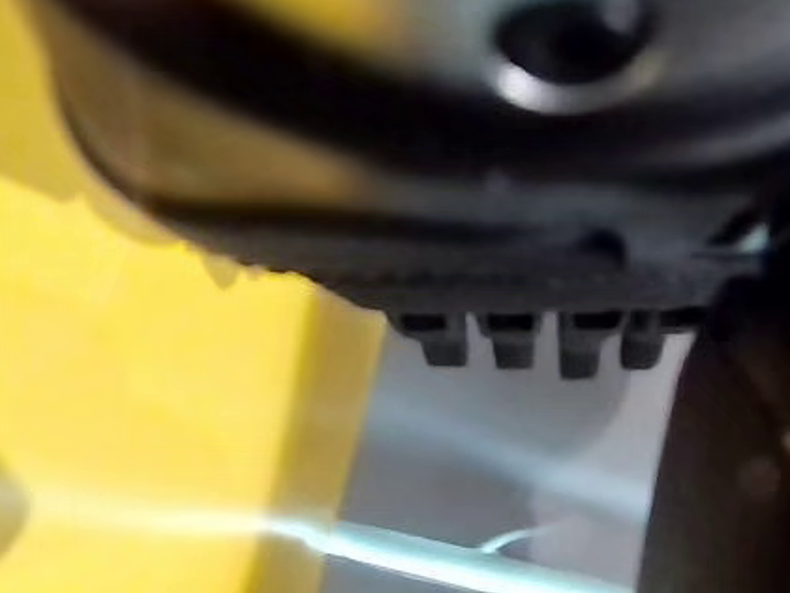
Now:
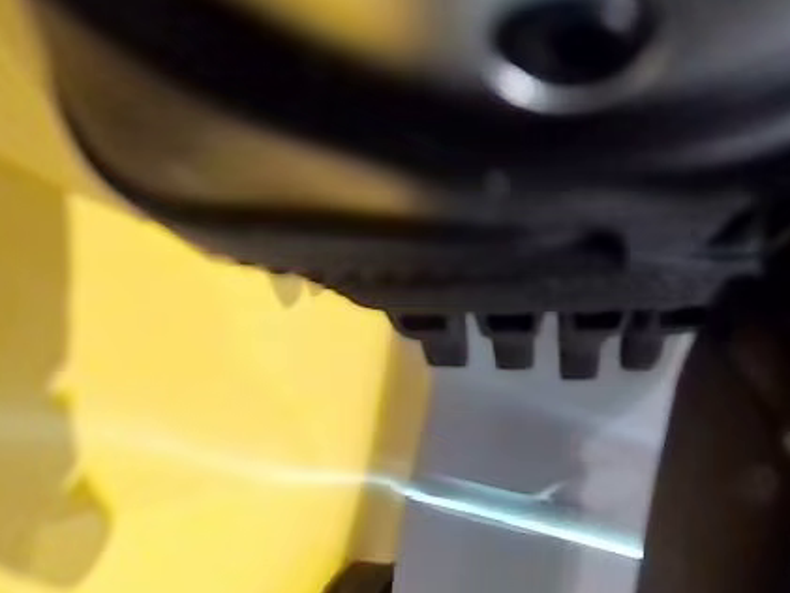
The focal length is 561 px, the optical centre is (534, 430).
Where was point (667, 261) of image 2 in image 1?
on the gripper
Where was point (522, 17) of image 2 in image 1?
on the gripper
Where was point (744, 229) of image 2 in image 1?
on the gripper
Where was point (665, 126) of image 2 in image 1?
on the gripper
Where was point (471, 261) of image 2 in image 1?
on the gripper
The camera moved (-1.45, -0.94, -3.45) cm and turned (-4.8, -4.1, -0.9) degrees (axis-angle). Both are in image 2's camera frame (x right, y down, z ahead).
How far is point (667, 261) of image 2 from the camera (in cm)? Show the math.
Same point in image 1: it moves with the camera, so can't triangulate
Depth by eye ≈ 6.0 cm
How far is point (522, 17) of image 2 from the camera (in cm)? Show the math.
Same point in image 1: it moves with the camera, so can't triangulate
Depth by eye ≈ 4.1 cm
